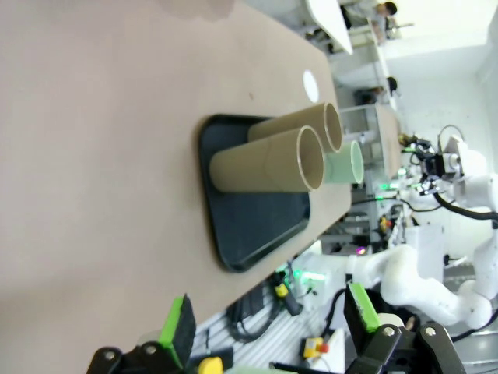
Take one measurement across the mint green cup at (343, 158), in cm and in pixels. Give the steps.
Physical size ≈ 7.8 cm
Opposite edges: (343, 143), (343, 182)
Size in pixels = 182 - 143 = 39 px
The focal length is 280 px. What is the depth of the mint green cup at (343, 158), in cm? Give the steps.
Depth = focal length * physical size / size in pixels = 280 * 7.8 / 39 = 56.0 cm
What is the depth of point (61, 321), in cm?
23.0
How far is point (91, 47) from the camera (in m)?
0.278
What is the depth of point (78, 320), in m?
0.247
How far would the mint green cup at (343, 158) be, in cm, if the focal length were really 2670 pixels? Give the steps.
Depth = focal length * physical size / size in pixels = 2670 * 7.8 / 39 = 534.0 cm
